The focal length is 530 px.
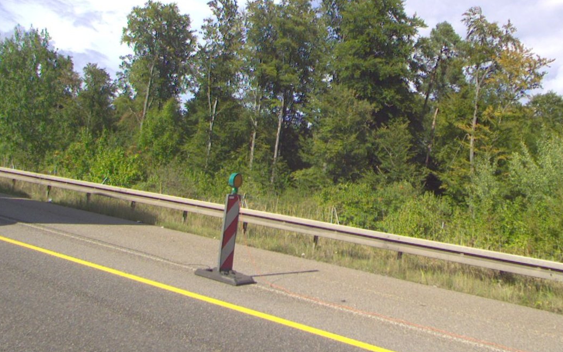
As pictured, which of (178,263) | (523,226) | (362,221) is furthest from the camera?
(523,226)

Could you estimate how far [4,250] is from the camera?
7.85 metres

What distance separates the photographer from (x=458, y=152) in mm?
59047

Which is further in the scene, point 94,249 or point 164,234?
point 164,234

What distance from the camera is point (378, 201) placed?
68.4 ft

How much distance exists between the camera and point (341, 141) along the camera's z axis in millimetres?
43081

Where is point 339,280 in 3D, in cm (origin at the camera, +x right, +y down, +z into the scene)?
(95, 165, 855)

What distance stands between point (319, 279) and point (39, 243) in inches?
179

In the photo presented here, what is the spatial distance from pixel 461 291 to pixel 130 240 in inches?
244

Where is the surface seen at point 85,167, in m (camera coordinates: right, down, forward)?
(-10.99, -0.48, 30.66)

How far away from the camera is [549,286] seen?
9107 millimetres

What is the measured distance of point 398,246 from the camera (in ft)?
33.2

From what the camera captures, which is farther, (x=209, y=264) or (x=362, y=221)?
(x=362, y=221)

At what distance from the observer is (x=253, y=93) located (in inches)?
2790

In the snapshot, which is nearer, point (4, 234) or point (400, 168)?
point (4, 234)

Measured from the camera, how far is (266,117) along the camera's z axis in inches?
2801

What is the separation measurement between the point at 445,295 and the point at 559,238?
39.3 feet

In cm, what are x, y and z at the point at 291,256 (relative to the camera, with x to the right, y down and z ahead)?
(21, 156, 1062)

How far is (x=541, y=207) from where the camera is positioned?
23.1 m

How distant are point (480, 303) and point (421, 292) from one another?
0.91 meters

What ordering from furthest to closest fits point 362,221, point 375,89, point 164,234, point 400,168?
point 375,89 → point 400,168 → point 362,221 → point 164,234

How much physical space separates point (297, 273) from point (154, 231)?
15.2 ft

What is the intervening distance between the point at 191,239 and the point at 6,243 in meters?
3.84
